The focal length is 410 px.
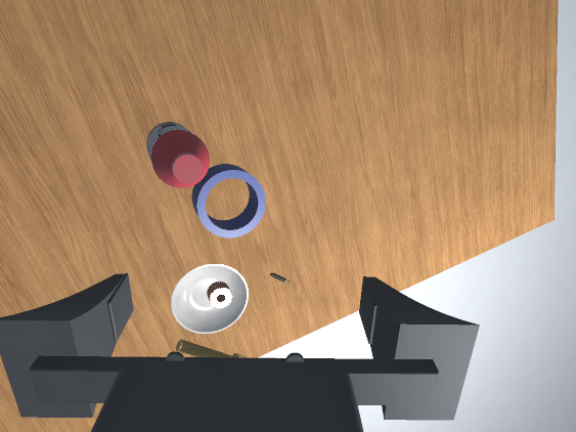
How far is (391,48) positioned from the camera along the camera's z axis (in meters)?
0.650

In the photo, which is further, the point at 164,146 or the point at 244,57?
the point at 244,57

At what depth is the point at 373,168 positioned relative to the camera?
70.2 centimetres

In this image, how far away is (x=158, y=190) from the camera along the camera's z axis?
0.585 meters

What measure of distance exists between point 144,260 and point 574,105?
1.841 m

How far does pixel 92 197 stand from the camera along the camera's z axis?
55.6 centimetres

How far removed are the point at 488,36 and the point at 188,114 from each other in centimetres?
51.6

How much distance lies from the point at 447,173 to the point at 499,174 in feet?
0.411

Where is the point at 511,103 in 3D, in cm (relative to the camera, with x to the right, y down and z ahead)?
(40.4, -20.3, 76.5)

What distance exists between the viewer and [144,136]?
55.8cm

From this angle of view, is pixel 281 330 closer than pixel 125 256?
No

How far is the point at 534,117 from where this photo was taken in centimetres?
79.4

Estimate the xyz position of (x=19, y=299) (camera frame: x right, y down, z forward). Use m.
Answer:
(-0.373, 0.116, 0.560)

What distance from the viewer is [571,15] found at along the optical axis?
62.14 inches

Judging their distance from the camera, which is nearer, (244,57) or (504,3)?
(244,57)

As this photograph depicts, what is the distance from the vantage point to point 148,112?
551mm
